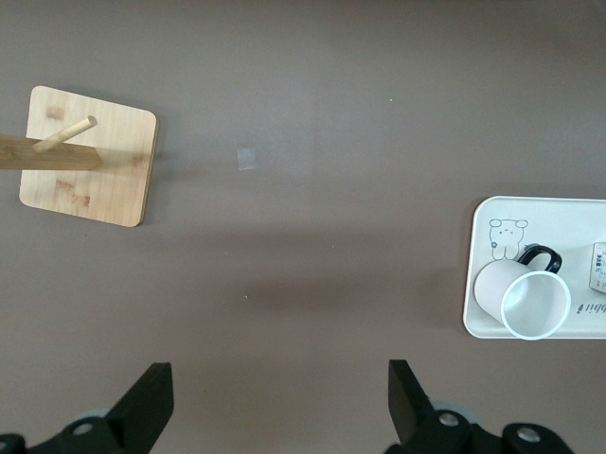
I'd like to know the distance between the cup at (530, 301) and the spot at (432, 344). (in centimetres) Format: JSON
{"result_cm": 16}
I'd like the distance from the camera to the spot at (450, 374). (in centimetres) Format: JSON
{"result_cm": 58}
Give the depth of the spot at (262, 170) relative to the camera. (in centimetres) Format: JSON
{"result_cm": 51}
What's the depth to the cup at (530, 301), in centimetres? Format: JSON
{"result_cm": 55}
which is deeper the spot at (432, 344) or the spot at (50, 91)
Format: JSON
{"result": "spot at (432, 344)"}
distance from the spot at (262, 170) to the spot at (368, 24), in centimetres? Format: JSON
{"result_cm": 24}
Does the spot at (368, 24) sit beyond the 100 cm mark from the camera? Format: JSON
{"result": false}
